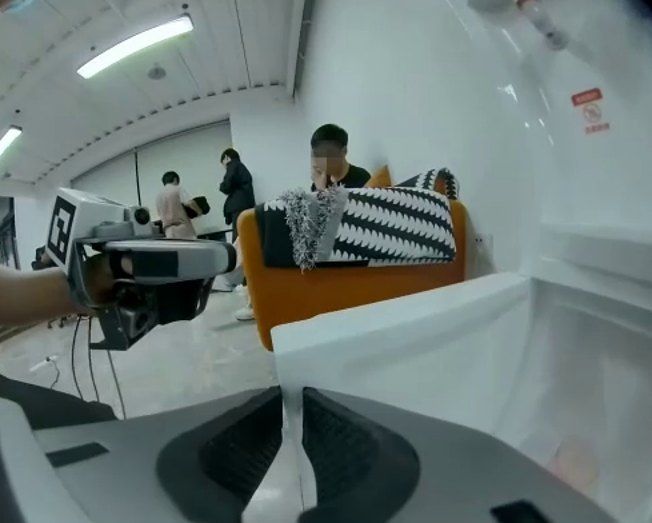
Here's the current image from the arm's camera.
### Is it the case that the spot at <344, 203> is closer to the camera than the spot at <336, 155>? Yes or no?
Yes.

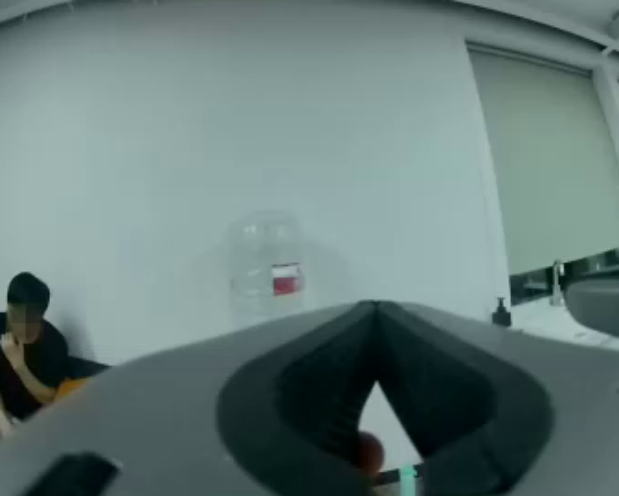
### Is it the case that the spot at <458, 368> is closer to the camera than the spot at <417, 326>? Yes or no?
Yes.

